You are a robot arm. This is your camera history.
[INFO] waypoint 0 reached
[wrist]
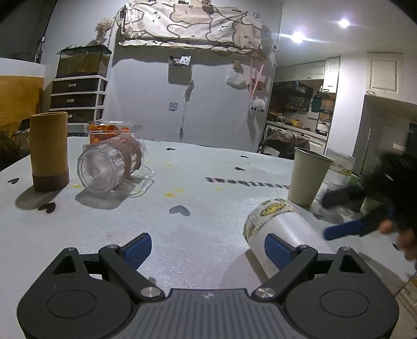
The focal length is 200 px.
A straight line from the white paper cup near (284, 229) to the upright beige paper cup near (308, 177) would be 0.235 m long.
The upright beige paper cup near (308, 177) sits 0.338 m from the camera.
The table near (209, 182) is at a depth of 0.392 m.
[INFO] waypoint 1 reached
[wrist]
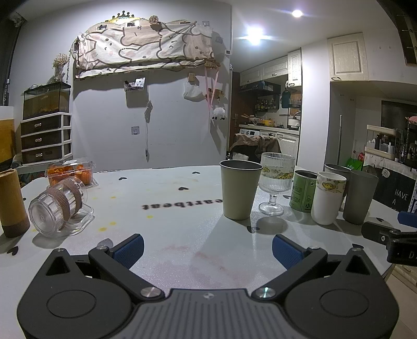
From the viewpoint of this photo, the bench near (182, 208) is 0.423 m away.
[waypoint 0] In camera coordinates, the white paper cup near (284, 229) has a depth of 0.150 m.
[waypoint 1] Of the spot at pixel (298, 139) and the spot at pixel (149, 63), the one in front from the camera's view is the spot at pixel (149, 63).
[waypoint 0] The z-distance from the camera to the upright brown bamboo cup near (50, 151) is 0.223 m.
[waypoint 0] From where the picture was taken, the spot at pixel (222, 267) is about 0.183 m away.
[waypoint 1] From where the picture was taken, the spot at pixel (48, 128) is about 0.827 m away.
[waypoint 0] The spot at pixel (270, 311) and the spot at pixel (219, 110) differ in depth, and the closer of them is the spot at pixel (270, 311).
